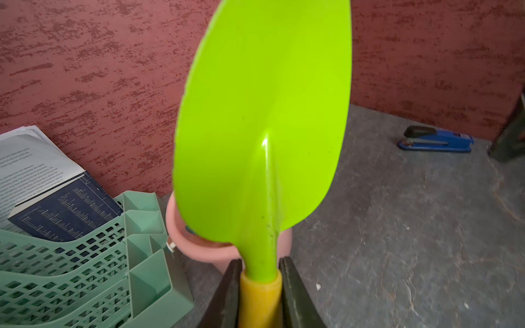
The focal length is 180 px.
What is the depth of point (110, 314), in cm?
34.6
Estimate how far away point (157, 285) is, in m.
0.381
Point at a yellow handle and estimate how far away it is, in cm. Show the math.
Pixel: (259, 306)
Edges: (240, 299), (280, 299)
Size in the image = 280 - 240 = 40 px
Actual size ~ 1.6 cm
Distance = focal length * actual size / size in the image = 180 * 1.6 / 40 = 7.2 cm
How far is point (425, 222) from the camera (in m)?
0.381
